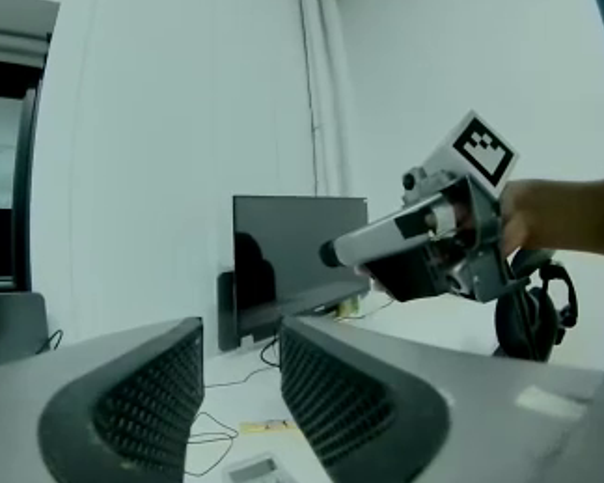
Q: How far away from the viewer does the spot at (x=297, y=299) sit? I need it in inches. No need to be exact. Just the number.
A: 33
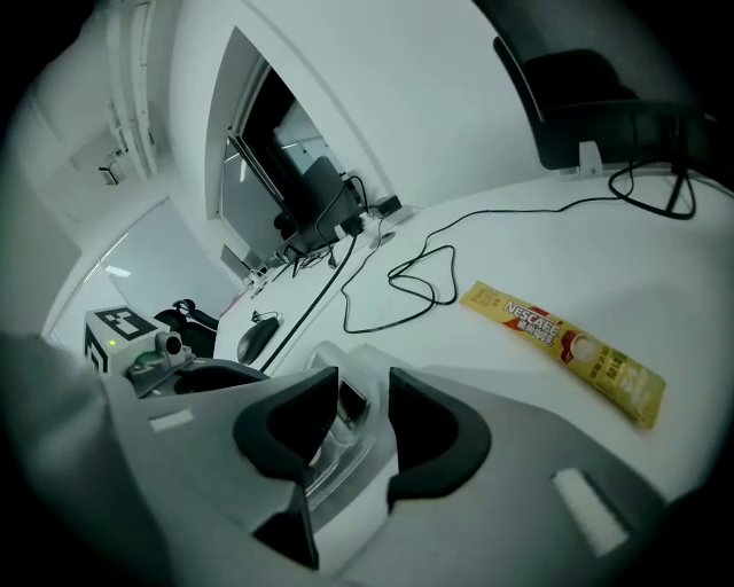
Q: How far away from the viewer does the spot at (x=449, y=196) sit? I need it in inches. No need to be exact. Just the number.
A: 16
